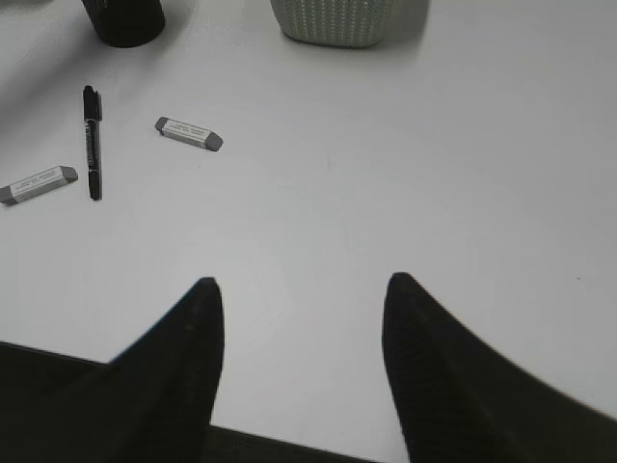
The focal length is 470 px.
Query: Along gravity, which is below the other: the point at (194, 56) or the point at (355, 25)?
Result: The point at (194, 56).
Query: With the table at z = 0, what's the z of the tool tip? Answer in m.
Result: 0.234 metres.
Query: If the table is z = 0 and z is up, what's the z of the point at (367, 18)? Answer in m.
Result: 0.045 metres.
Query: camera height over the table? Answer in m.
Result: 0.351 metres.
